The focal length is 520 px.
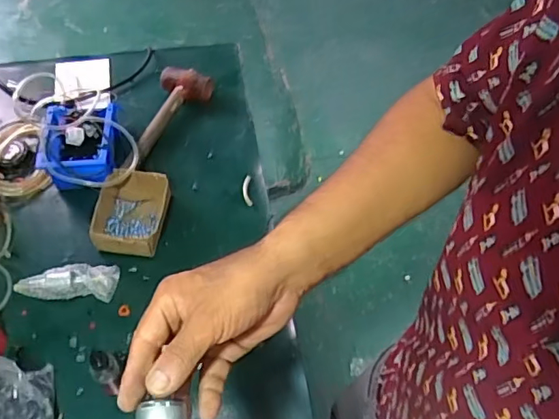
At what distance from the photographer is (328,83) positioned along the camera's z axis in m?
2.330

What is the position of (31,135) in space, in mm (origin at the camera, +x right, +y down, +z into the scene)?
(-465, -140, 975)

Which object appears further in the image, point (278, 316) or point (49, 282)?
point (49, 282)

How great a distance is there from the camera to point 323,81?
7.607 feet

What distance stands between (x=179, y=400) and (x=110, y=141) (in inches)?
24.20

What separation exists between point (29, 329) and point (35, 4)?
6.238 ft

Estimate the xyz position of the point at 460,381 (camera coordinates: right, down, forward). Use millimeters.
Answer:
(109, 104, 315)

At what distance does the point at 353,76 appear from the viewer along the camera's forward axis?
2.396 m

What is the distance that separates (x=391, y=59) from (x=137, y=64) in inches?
66.73

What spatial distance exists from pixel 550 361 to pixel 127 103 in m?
0.946

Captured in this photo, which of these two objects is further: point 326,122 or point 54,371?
point 326,122

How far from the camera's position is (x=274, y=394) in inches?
28.41

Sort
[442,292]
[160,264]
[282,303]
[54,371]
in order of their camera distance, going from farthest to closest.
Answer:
[160,264], [54,371], [282,303], [442,292]

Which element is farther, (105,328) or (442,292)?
(105,328)

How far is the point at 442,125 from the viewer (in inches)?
17.22

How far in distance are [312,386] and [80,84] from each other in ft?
3.199

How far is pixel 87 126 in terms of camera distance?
92.8 cm

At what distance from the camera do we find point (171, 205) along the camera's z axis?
0.908 metres

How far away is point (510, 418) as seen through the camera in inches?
10.77

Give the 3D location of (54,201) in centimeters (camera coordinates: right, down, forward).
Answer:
(-39.3, -1.4, 90.5)

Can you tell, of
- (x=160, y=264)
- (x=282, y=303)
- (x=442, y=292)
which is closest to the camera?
(x=442, y=292)

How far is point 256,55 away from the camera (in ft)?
7.601

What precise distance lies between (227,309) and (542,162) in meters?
0.219
